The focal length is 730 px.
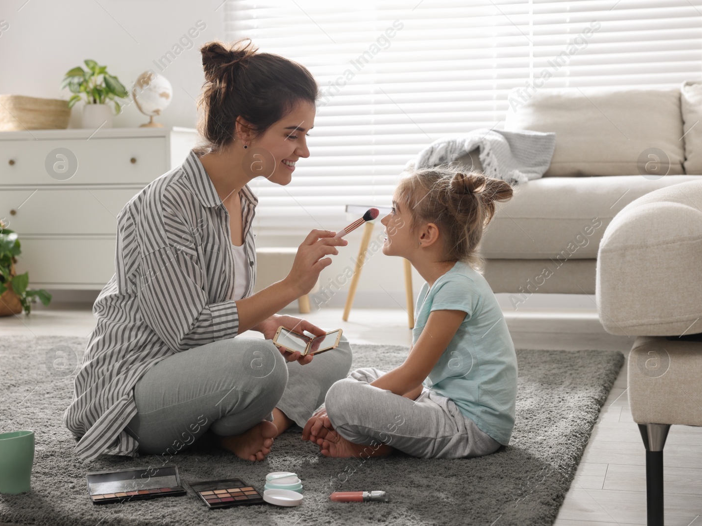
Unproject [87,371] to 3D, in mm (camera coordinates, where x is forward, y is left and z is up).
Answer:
(1325, 476, -197)

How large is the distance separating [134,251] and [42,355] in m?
1.27

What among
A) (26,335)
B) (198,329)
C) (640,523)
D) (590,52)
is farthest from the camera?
(590,52)

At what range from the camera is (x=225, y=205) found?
1454 mm

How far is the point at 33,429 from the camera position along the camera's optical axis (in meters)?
1.53

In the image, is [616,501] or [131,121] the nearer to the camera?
[616,501]

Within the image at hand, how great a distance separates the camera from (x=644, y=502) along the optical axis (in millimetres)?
1127

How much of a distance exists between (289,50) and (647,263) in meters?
3.05

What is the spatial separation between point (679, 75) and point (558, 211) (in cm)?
142

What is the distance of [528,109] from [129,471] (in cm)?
227

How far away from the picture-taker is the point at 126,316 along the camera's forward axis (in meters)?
1.34

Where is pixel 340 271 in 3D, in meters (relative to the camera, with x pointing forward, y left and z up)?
(3.65, 0.05, -0.04)

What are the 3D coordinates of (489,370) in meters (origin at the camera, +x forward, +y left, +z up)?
(1.32, -0.25, -0.19)

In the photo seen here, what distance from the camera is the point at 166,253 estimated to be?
127cm

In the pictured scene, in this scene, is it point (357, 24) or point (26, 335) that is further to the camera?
point (357, 24)

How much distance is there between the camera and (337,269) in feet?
12.0

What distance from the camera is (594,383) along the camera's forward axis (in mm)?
1840

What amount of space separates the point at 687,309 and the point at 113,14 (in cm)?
359

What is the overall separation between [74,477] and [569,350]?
1.62m

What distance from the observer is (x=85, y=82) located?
3.58 m

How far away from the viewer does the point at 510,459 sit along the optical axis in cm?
129

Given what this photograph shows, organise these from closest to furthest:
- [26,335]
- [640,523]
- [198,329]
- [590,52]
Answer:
[640,523], [198,329], [26,335], [590,52]
